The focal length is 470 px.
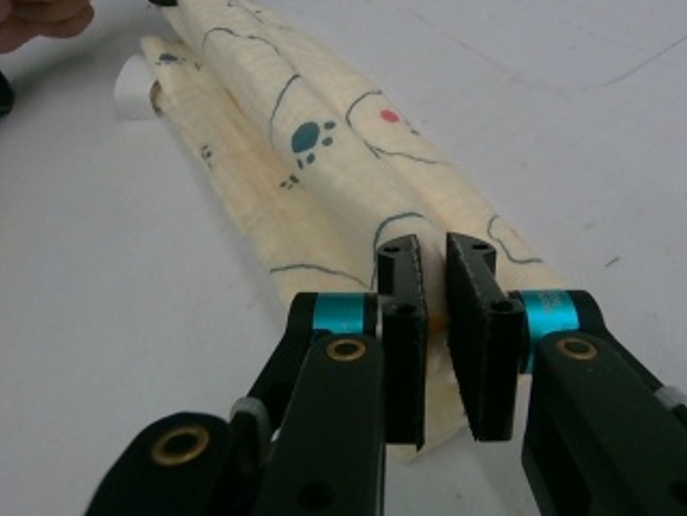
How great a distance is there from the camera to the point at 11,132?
0.347 m

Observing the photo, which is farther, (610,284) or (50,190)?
(50,190)

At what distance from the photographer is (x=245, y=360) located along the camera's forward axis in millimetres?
162

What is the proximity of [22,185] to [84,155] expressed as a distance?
4.4 centimetres

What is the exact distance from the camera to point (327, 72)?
21.5cm

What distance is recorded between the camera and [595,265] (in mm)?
133

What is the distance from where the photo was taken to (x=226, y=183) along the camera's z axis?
0.210m

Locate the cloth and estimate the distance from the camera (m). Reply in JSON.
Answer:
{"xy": [305, 138], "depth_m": 0.174}

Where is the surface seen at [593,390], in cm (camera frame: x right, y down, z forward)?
(3.2, 1.7, 5.7)

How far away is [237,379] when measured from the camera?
15.9 centimetres

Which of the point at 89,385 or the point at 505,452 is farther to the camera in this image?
the point at 89,385

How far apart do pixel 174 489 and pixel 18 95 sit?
43.1cm

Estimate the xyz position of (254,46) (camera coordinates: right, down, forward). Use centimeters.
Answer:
(-4.0, -9.7, 21.7)

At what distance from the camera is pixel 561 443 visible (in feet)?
0.202

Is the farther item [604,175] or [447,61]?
[447,61]

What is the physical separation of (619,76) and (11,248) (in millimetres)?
300

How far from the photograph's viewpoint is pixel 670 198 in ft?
0.443

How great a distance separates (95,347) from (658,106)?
23.0cm
